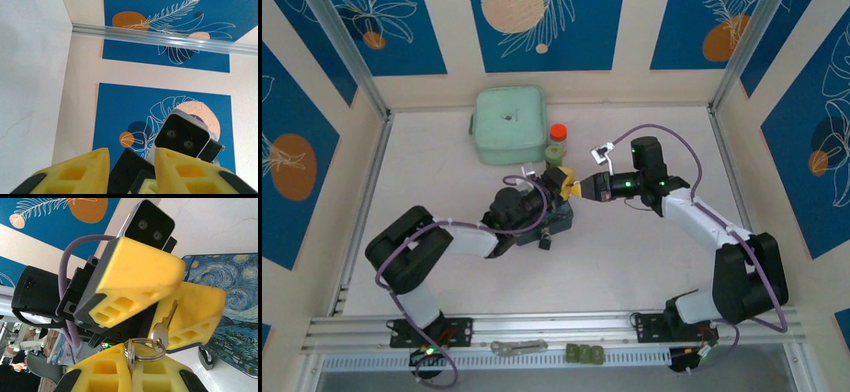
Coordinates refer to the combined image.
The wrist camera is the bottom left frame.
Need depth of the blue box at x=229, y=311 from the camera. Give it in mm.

185 millimeters

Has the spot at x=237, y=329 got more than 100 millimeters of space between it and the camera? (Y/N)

Y

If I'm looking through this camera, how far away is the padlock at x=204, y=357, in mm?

241 millimeters

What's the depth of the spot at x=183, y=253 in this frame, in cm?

40.1 centimeters

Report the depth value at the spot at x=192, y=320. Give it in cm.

8.9 centimeters

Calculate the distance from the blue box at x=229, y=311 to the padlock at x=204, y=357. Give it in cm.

9.5 centimeters

